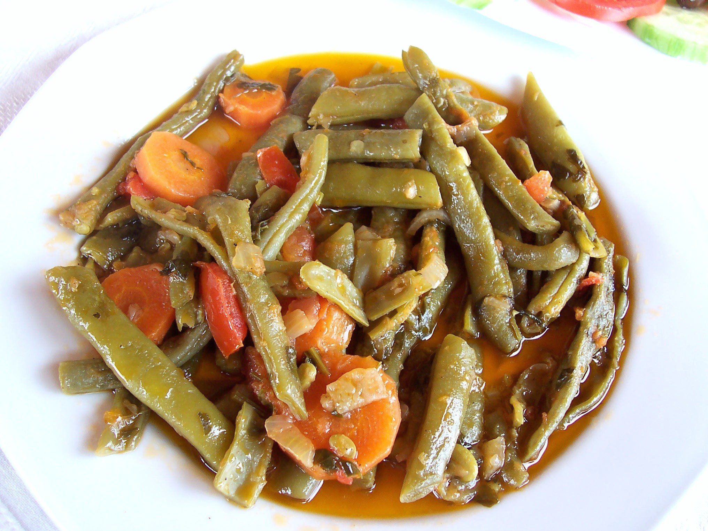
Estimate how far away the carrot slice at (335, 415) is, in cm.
20.7
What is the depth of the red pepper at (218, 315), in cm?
21.9
